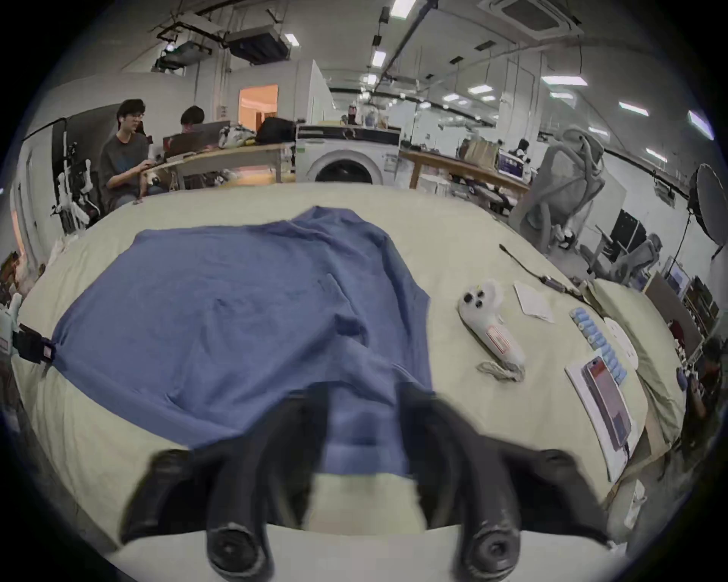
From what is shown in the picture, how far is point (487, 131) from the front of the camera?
15.246ft

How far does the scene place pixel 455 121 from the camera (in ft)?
17.751

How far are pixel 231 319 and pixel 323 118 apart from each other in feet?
25.669

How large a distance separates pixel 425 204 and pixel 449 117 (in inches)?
303.97

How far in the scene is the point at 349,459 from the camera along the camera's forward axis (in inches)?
5.31

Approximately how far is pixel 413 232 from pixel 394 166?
866 mm

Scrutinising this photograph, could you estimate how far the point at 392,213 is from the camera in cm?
57.8

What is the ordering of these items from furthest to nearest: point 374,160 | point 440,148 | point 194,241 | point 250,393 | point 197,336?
point 440,148, point 374,160, point 194,241, point 197,336, point 250,393

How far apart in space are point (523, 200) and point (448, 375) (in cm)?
105.5

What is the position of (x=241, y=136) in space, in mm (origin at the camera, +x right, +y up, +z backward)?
(-700, 886, -894)

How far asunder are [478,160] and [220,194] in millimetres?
1454

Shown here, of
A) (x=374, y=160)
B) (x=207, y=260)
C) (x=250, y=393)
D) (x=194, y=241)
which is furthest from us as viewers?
(x=374, y=160)

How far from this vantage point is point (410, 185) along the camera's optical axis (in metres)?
1.233

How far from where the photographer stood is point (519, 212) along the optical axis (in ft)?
2.779

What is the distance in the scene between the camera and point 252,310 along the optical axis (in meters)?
0.243

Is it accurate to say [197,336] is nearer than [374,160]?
Yes

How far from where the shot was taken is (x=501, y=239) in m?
0.554

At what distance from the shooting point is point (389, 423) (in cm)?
15.7

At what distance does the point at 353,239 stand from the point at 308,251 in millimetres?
86

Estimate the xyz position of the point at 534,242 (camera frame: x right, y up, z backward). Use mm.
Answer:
(879, 252, -866)

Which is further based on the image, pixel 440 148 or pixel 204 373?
pixel 440 148

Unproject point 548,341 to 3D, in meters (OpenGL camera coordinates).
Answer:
(0.287, -0.079, -0.250)

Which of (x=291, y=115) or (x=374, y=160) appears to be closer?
(x=374, y=160)
